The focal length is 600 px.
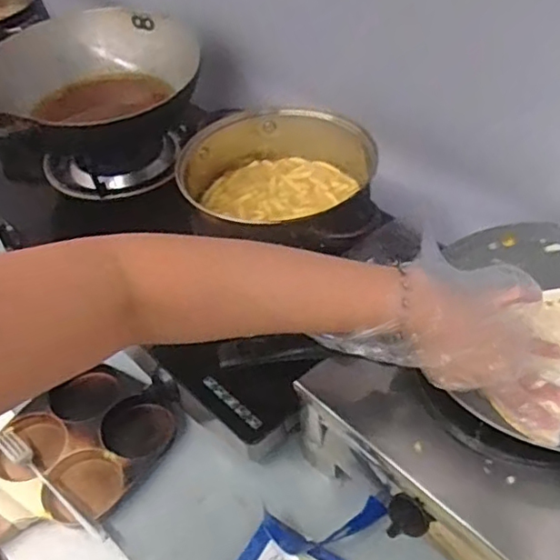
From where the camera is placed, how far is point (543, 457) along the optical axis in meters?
0.502

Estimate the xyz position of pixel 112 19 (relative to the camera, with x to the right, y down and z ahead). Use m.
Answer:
(-0.254, -0.389, 0.983)

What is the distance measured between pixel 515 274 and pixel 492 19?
517 mm

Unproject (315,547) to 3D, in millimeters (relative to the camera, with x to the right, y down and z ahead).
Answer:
(36, 279, 589)

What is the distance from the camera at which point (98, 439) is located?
2.258ft

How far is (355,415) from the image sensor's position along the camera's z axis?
23.70 inches

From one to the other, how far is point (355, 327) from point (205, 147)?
39.7cm

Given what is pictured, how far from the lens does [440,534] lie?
1.977 ft

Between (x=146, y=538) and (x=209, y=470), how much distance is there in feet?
0.322

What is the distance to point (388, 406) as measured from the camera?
59.8 centimetres

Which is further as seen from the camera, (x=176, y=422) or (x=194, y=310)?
(x=176, y=422)

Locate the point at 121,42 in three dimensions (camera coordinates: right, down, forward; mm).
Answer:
(-243, -360, 992)

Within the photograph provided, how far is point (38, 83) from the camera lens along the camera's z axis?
3.237 ft

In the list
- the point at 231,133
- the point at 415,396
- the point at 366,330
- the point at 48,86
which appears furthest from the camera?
the point at 48,86

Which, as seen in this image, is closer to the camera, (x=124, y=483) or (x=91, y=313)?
(x=91, y=313)

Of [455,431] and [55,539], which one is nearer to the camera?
[455,431]

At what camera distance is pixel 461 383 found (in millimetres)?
442

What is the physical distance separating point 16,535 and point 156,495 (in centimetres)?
15.2

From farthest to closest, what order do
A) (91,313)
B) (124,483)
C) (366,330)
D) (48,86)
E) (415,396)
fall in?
(48,86) → (124,483) → (415,396) → (366,330) → (91,313)

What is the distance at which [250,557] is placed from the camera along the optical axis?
587 mm

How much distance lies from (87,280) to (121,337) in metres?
0.039

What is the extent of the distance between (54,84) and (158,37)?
179 millimetres

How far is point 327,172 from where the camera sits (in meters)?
0.738
